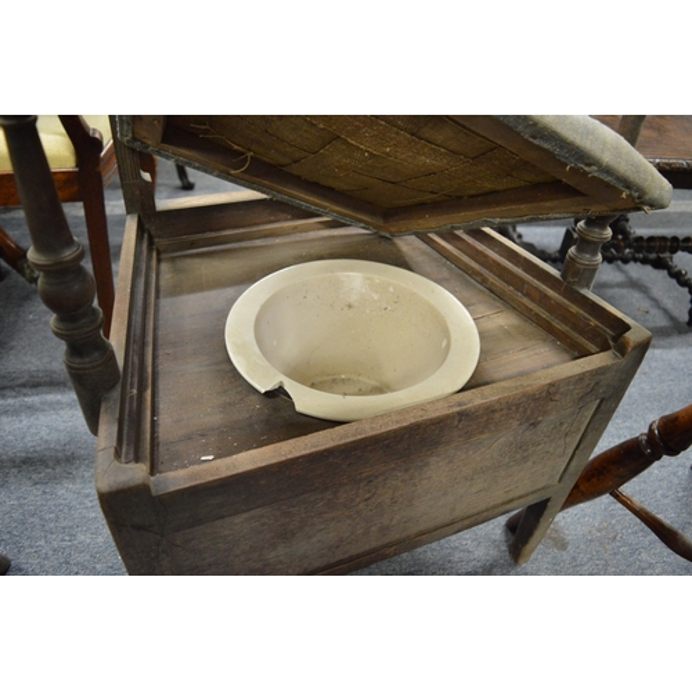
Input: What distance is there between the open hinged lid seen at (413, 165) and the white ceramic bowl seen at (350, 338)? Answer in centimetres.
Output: 30.4 cm
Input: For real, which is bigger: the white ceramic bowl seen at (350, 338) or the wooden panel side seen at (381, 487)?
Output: the wooden panel side
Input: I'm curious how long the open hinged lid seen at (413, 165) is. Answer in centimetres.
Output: 49.7 cm
